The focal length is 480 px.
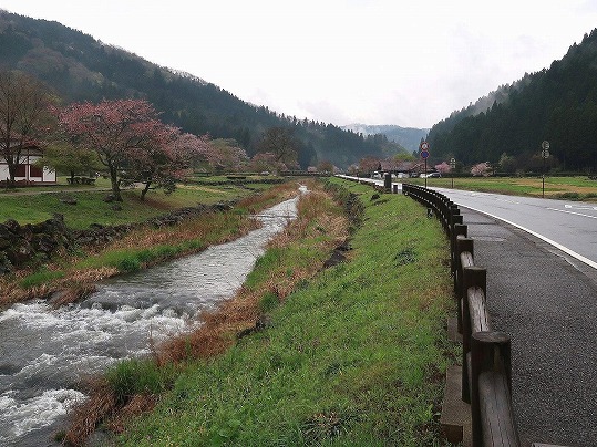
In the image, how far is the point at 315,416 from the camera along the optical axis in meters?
4.47

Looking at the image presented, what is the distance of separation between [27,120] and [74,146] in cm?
487

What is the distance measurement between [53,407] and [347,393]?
5122mm

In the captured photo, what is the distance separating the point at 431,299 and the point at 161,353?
201 inches

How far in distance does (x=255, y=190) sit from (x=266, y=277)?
4438cm

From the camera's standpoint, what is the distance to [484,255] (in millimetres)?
10217

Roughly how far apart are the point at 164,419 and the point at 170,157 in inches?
1144

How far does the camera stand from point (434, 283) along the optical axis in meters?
7.74

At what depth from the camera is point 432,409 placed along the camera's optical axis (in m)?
3.98

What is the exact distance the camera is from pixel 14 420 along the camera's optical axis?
713cm

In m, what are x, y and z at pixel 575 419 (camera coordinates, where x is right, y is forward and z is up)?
(2.11, 3.67, -1.50)

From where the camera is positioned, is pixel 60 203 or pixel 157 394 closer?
pixel 157 394

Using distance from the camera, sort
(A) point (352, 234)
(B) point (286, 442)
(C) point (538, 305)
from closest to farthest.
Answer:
(B) point (286, 442), (C) point (538, 305), (A) point (352, 234)

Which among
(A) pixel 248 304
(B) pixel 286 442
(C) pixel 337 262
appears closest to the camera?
(B) pixel 286 442

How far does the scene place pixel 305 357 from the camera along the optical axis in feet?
22.2

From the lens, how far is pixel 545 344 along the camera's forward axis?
514 centimetres

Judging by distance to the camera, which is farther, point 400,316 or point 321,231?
point 321,231

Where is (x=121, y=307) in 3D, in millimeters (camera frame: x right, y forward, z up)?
(-4632, 12721, -2189)

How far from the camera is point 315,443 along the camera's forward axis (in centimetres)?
399

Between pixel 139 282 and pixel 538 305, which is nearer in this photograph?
pixel 538 305

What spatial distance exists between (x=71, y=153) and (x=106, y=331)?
29.7 m

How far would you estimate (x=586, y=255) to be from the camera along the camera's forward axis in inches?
397

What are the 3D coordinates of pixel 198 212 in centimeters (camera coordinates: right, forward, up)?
(-646, 3149, 68)
